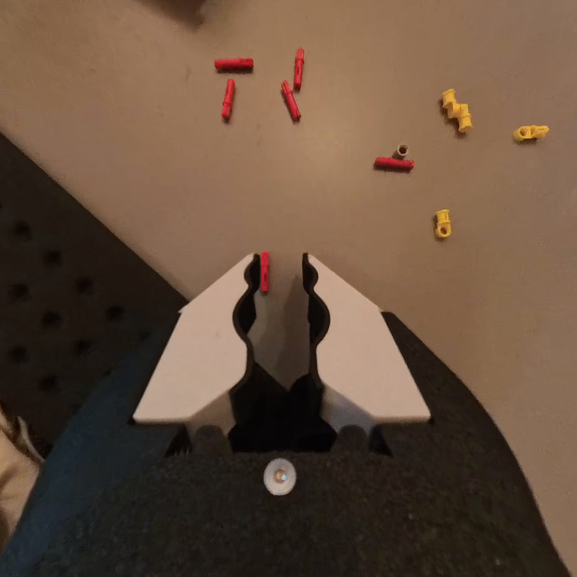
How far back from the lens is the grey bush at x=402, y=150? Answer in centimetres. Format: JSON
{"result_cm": 17}
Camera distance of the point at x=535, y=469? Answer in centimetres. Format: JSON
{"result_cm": 17}
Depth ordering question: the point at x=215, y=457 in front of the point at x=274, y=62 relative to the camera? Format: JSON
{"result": true}
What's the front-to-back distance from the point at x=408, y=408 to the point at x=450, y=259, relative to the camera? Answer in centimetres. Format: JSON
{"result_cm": 11}
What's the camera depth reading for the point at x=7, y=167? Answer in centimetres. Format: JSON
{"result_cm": 15}
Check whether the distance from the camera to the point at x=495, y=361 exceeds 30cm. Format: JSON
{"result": false}
